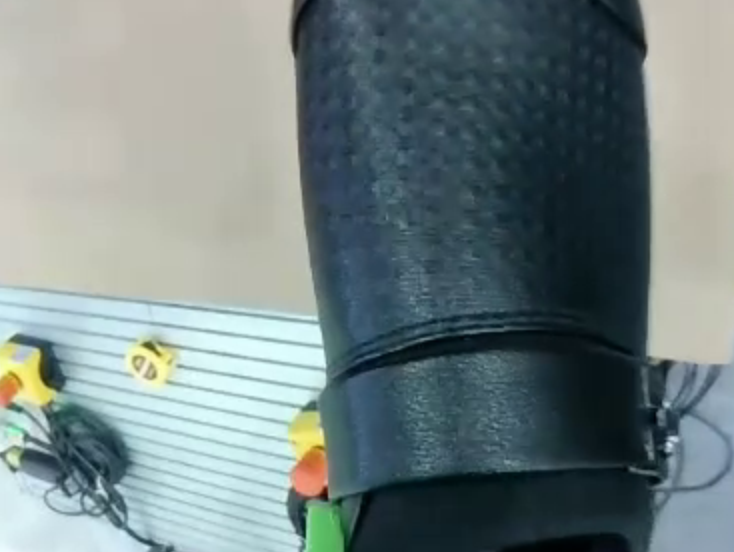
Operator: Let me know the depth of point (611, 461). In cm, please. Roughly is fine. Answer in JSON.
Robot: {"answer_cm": 11}
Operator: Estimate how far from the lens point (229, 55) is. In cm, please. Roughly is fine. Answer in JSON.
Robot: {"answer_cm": 46}
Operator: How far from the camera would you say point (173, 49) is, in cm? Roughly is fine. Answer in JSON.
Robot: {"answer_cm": 47}
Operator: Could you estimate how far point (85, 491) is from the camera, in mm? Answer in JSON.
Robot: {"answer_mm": 1065}
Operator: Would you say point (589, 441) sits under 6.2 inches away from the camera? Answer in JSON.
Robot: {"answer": true}
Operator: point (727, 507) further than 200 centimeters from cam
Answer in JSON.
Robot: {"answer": false}
